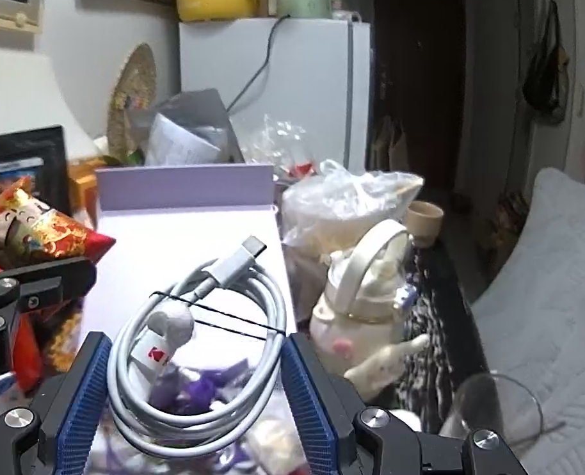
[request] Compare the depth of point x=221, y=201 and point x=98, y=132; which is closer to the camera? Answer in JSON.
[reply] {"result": "point x=221, y=201"}
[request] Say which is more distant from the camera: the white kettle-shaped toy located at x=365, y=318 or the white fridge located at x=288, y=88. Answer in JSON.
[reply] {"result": "white fridge"}
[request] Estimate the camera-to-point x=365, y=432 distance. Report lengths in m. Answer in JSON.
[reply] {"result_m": 0.076}
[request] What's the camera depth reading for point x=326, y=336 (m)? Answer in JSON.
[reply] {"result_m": 0.368}
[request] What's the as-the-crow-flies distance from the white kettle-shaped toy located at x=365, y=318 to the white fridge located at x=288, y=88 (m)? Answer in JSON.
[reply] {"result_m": 0.757}
